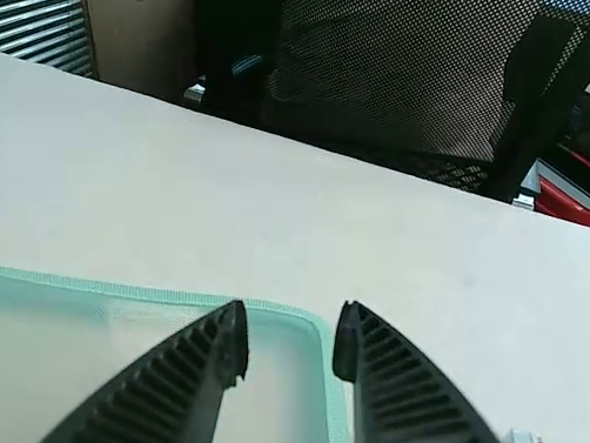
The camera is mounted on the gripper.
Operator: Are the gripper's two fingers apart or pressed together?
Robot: The two fingers are apart, with a gap between their tips.
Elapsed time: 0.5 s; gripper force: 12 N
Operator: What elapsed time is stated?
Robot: 0.5 s
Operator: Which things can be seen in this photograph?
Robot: The photograph shows a white tabletop, a translucent item with a pale green border, two dark gripper fingers, and a black mesh chair behind the table.
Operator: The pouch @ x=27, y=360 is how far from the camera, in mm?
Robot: I'd say 237mm.
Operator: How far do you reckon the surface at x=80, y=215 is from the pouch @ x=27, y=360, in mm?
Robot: My estimate is 107mm.
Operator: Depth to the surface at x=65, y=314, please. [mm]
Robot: Around 260mm.
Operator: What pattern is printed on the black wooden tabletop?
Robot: The tabletop is white and plain.
